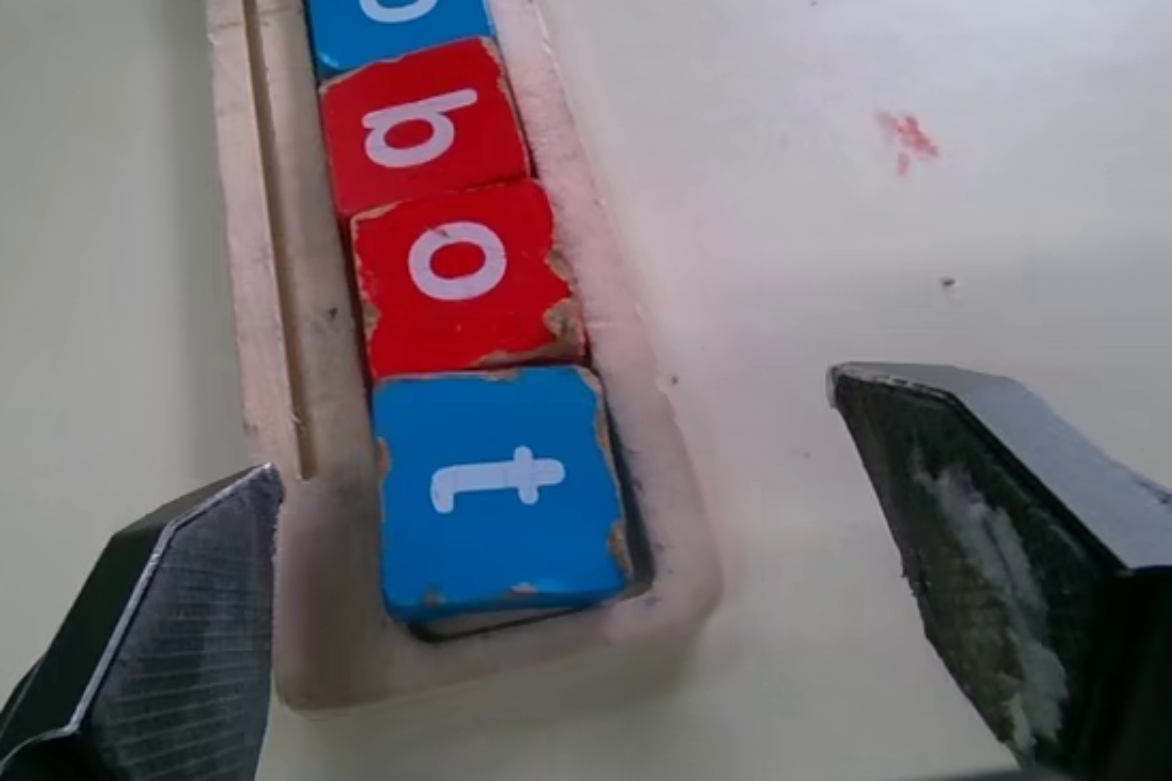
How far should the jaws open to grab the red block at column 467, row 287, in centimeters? About 2.8 centimeters.
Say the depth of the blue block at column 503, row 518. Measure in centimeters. About 10.1 centimeters.
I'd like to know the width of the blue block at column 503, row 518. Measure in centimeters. About 2.8 centimeters.
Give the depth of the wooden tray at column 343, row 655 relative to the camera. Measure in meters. About 0.107 meters.
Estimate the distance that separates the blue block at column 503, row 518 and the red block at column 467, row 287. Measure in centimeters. About 3.4 centimeters.
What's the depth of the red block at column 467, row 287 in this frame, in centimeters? About 11.6 centimeters.
